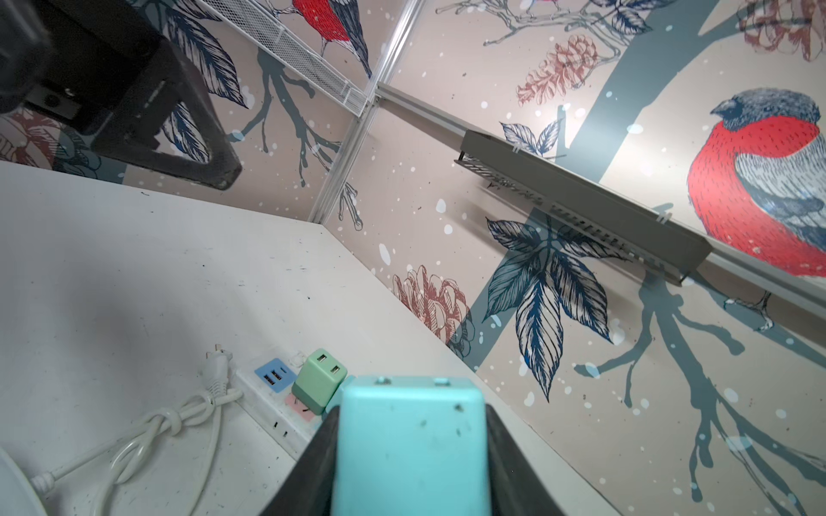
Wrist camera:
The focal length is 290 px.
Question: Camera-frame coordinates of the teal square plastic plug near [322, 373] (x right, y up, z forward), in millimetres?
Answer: (-88, -111, 287)

